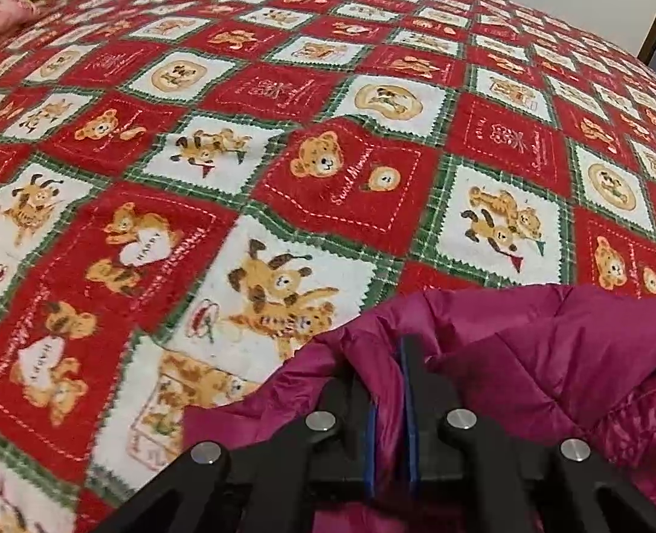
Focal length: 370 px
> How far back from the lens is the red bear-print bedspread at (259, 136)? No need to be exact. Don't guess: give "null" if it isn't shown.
22 cm
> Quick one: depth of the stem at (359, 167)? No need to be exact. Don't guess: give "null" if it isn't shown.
null
